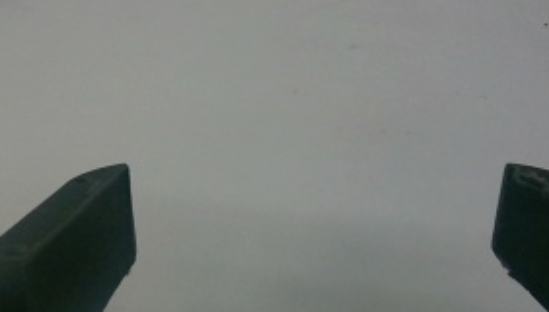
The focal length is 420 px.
- I'm wondering how far the spot at pixel (230,207) is from the spot at pixel (178,75). (Unit: millimetres) Just the number.
= 96
- Would you say the spot at pixel (248,293) or the spot at pixel (322,6) is farther from the camera?
= spot at pixel (322,6)
- Estimate the distance between the camera and the spot at pixel (329,182). (Unit: millimetres) Just the number.
= 194
- Is the spot at pixel (86,264) farther from the camera than the spot at pixel (178,75), or is it the other way around?
= spot at pixel (178,75)
- Please report the distance between the lens and the spot at pixel (174,84). (Unit: millimetres) Just the number.
= 238
- From where this photo was taken, how far away is the spot at pixel (230,207), in millimetres? Just the number.
= 187
- Distance between the spot at pixel (174,84) and the spot at pixel (248,293) please
(Unit: millimetres) Just the number.
= 128
